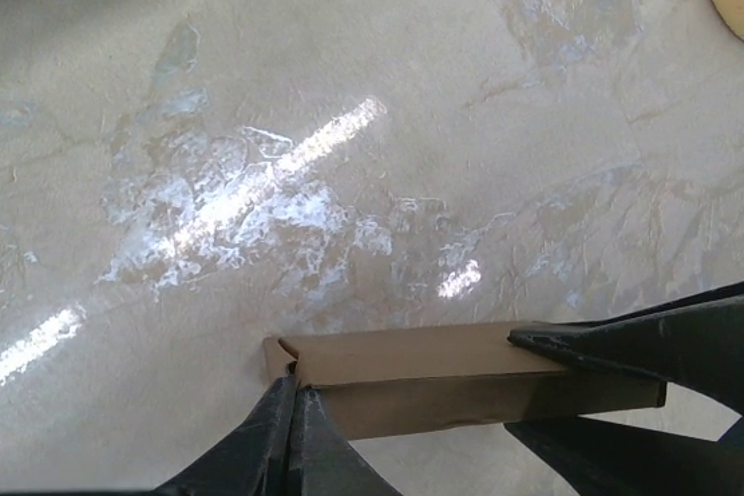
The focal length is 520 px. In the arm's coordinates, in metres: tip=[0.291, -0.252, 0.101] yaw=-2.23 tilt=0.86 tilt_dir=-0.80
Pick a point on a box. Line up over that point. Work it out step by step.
Box: at (450, 369)
Spot straight below the gripper: (271, 364)
Error right in the picture ≈ 0.047 m
Error up in the picture ≈ 0.006 m
Picture right, in the arm's axes = (cos(yaw), sin(yaw)) = (cos(-2.23), sin(-2.23)) = (-0.612, -0.790)
Picture up, in the arm's axes = (-sin(yaw), cos(yaw)) = (0.790, -0.612)
Move = error right × picture right + error up × picture up = 0.047 × (-0.612, -0.790) + 0.006 × (0.790, -0.612) = (-0.024, -0.041) m
Target = tip + move = (0.291, -0.252) + (-0.024, -0.041) = (0.267, -0.293) m
Length of the move = √((-0.024)² + (-0.041)²) = 0.048 m
Lined up already (within 0.02 m)? 0.048 ≥ 0.02, so no
